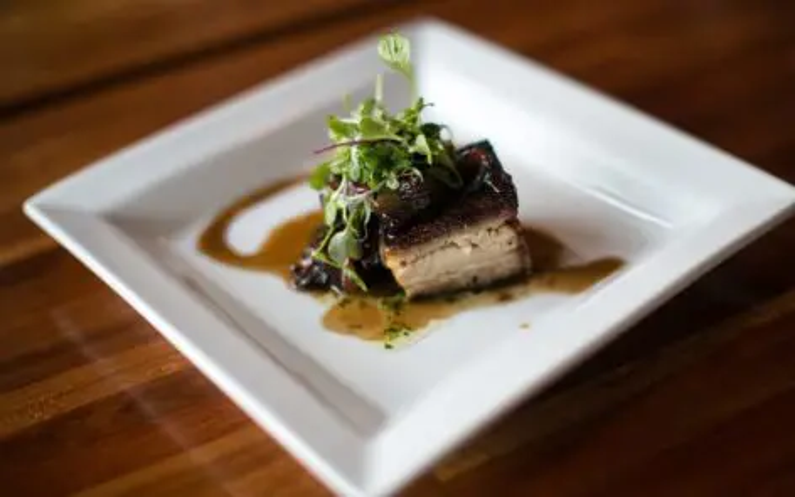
How far is the braised meat at (435,233) to the herb sprig at (374,162), in cm?
3.5 centimeters

i need the depth for the spot at (768,364)
Give it in cm.
55.9 centimeters

I need to know: is the herb sprig at (374,162) over 80 centimeters from the camera? True or false?
false

What's the spatial distance between the brown sauce at (405,314) and the spot at (768,364), in cm?
13.7 centimeters

I need to know if the braised meat at (435,233) is closer than 40 centimeters to the camera. True or false?
false

Give me the direct distance from the spot at (80,204) to the spot at (233,283). Give it in cm.
7.2 centimeters

From this vantage point, how far off is the brown sauce at (405,314), in cm?
60.6 centimeters

What's the depth of the spot at (233,283) in this frame, in cm?
62.0 centimeters

